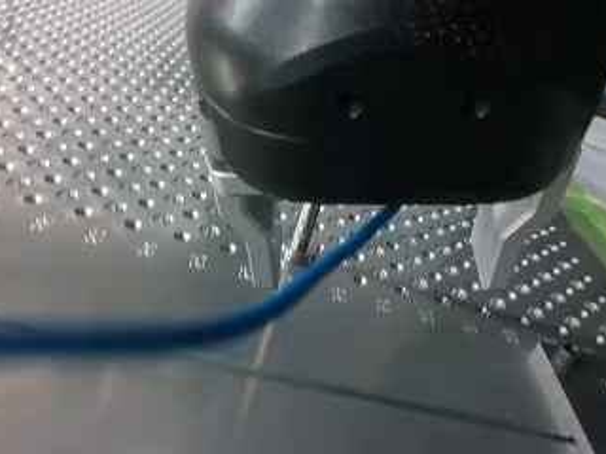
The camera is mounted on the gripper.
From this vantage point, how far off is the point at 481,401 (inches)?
8 inches.
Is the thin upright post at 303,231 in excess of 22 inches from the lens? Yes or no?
No.
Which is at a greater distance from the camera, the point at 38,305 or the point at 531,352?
The point at 531,352.
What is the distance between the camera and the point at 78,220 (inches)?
9 inches.
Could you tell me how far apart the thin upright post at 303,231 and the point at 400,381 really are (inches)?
3 inches.
